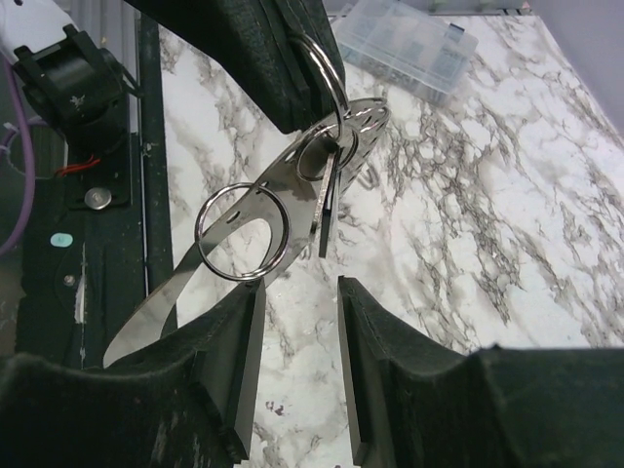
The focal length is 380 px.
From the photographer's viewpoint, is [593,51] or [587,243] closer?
[587,243]

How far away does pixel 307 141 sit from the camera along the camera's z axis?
9.0 centimetres

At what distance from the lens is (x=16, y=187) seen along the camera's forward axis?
0.45m

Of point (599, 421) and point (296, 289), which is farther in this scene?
point (296, 289)

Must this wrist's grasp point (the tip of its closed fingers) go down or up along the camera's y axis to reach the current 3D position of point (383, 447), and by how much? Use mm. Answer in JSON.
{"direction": "down", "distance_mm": 17}

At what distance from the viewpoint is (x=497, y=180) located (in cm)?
54.9

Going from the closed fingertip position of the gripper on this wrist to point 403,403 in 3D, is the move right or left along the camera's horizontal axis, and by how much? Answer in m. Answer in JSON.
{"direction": "right", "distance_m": 0.017}

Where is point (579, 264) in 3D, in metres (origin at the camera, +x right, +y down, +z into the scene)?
(0.356, 0.038, 0.509)

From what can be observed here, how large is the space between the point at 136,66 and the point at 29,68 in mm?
232

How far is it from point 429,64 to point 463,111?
90mm

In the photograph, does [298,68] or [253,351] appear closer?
[298,68]

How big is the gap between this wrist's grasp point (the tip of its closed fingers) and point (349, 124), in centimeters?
7.6

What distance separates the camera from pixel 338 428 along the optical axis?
0.39 metres

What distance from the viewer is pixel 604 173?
1.919 ft

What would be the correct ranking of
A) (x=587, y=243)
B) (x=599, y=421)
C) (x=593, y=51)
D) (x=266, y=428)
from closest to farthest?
(x=599, y=421) < (x=266, y=428) < (x=587, y=243) < (x=593, y=51)

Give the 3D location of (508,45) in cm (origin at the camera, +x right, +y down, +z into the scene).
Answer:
(35.0, -34.7, 68.4)

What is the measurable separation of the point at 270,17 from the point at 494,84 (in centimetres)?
67.7

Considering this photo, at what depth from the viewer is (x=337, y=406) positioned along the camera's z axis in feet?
1.30

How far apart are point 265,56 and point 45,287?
1.449 ft

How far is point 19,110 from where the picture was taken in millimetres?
358

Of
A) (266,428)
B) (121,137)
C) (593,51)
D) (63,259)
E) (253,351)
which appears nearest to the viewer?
(253,351)

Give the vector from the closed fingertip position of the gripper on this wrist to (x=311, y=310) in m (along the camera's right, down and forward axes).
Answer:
(0.002, 0.064, 0.285)

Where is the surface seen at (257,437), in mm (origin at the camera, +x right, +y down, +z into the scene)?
(-56, 198, 375)

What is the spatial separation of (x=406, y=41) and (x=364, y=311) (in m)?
0.61

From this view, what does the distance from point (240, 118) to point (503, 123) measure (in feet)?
1.34

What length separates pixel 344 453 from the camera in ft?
1.24

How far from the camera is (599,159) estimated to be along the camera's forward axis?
59.6 cm
